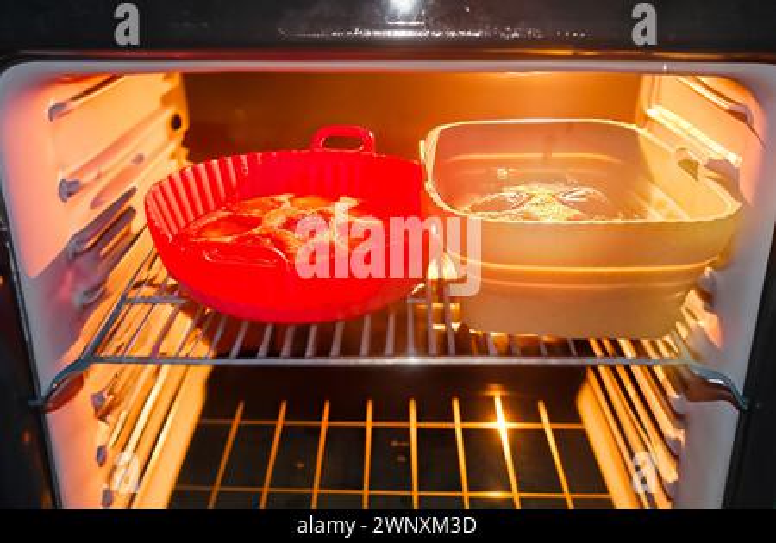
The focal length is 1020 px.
Q1. What would a ruler say the red baking dish handle @ <344, 133> is, lengthwise?
A1. The maximum extent of the red baking dish handle @ <344, 133> is roughly 4.4 cm.

Q2. Planning a pinch grasp: is the beige silicone baking dish @ <580, 250> narrower than the 40 cm finger gap?
A2. yes

Q3. distance the red baking dish handle @ <344, 133> and the beige silicone baking dish @ <580, 250>
A3. The red baking dish handle @ <344, 133> and the beige silicone baking dish @ <580, 250> are 21.6 cm apart.

Q4. Of the red baking dish handle @ <344, 133> and the beige silicone baking dish @ <580, 250>, which lies nearer to the camera?
A4. Checking the red baking dish handle @ <344, 133> against the beige silicone baking dish @ <580, 250>, the one with less depth is the beige silicone baking dish.

